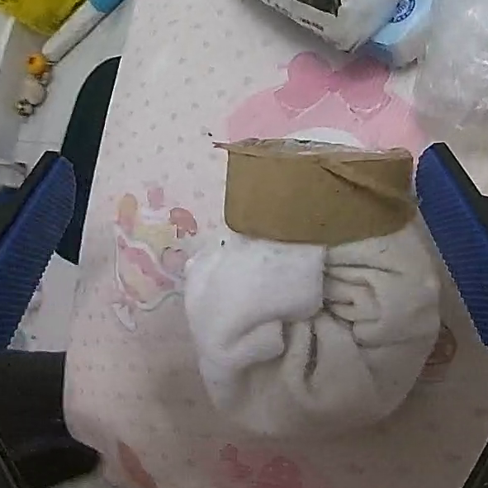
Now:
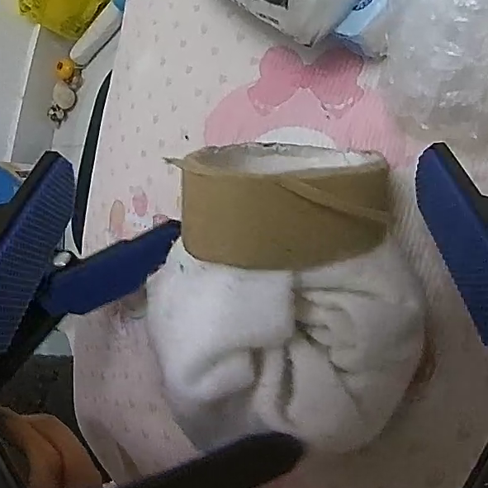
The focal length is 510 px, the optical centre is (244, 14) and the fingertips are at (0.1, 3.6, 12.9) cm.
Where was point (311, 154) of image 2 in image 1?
[343, 148]
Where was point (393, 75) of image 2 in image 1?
[432, 81]
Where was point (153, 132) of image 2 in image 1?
[170, 129]
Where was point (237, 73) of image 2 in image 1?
[263, 76]
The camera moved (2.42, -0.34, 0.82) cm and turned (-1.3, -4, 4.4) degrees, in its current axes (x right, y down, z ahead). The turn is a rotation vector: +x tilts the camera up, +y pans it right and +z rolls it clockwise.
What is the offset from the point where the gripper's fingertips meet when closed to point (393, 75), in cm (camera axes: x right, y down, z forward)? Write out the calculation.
Match in image 1: (432, 81)
Lens distortion: too large to triangulate
Depth by eye ~ 11.5 cm
Right of the camera = (x - centre x) * depth / focal length = (393 - 244) * 11.5 / 510 = 3.4 cm
Down from the camera = (y - centre y) * depth / focal length = (75 - 14) * 11.5 / 510 = 1.4 cm
Offset = (right, down, depth) - fingertips = (3.4, 1.4, 11.5) - (0.1, 3.6, 12.9) = (3.3, -2.2, -1.4) cm
Between the fingers? no
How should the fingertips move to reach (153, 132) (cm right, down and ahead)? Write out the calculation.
Match in image 1: (170, 129)
Lens distortion: small
Corrected for the turn = (170, 129) rotated by (1.3, 4, -4.4) degrees = (215, 120)
Disparity in x = 215 - 153 = 62 px
Pixels from centre = 215 - 244 = -29 px
Depth = (focal length * move right - pixels from centre * move ahead) / disparity = (510 * 2.42 - (-29) * 0.82) / 62 = (1234.2 - (-23.78)) / 62 = 1257.98 / 62 = 20.3 cm
Right of the camera ~ -3.7 cm
Down from the camera ~ 4.8 cm
Offset = (right, down, depth) - fingertips = (-3.7, 4.8, 20.3) - (0.1, 3.6, 12.9) = (-3.8, 1.2, 7.4) cm
Between the fingers? no
